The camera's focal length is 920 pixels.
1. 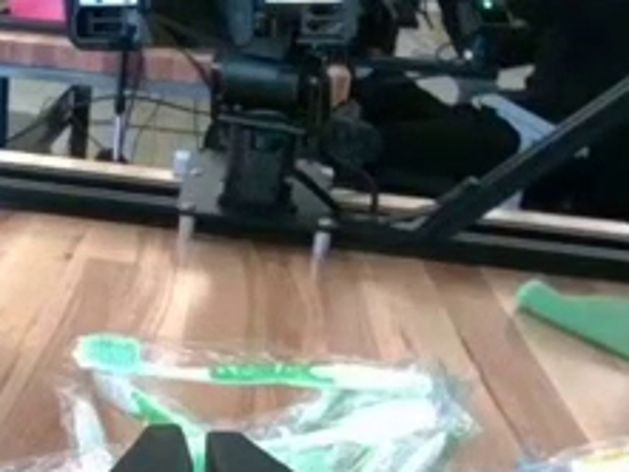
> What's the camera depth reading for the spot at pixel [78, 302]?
0.596 m.
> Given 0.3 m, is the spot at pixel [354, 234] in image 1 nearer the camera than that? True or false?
False.
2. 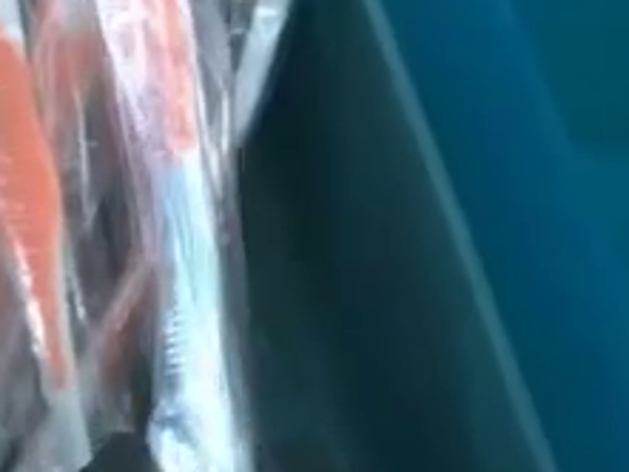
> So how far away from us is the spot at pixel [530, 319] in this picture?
0.158 m.
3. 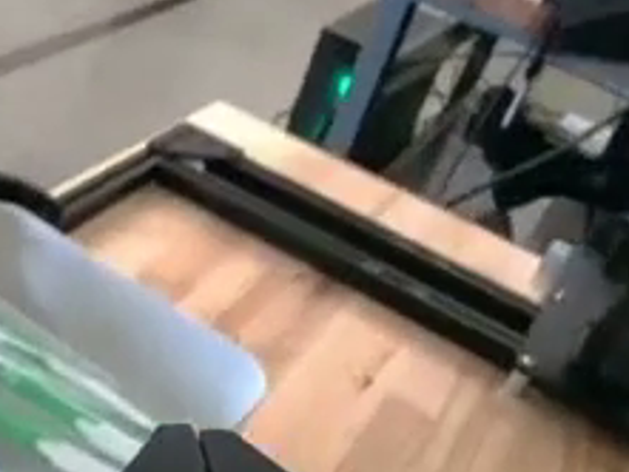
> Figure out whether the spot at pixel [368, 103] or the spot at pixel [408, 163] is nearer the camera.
The spot at pixel [368, 103].
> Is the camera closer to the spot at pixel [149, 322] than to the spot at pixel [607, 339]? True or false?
True.
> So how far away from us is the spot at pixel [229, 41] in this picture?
3.411 m.
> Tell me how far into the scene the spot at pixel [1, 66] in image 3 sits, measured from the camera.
2.737 m.
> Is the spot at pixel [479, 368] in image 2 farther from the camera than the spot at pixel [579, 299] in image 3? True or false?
False.
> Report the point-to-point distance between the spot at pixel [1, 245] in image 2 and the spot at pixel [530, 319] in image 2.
0.085 m.
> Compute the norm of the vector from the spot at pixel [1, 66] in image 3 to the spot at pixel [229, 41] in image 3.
0.939 m.
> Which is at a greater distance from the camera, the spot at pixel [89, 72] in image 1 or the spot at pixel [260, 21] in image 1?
The spot at pixel [89, 72] in image 1.
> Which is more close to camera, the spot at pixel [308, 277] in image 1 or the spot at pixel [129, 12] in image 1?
The spot at pixel [129, 12] in image 1.
